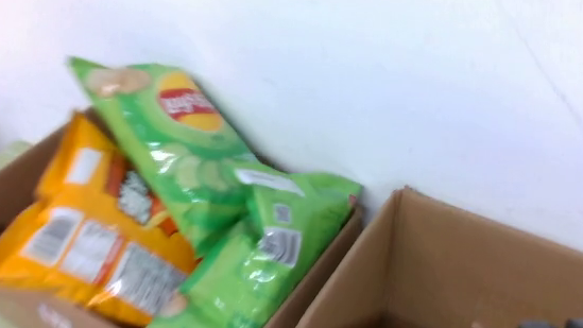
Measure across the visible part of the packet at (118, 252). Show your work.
True size ≈ 12.4 cm
Edge pixels: (38, 201), (174, 288)
Apparent size = √((174 - 38)² + (288 - 201)²) = 161 px
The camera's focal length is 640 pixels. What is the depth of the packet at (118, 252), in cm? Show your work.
Depth = focal length · true size / apparent size = 640 · 12.4 / 161 = 49.3 cm
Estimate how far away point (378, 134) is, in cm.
51.6
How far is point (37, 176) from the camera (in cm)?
62.0
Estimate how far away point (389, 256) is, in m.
0.57
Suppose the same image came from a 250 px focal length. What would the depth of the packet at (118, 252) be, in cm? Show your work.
Depth = focal length · true size / apparent size = 250 · 12.4 / 161 = 19.3 cm
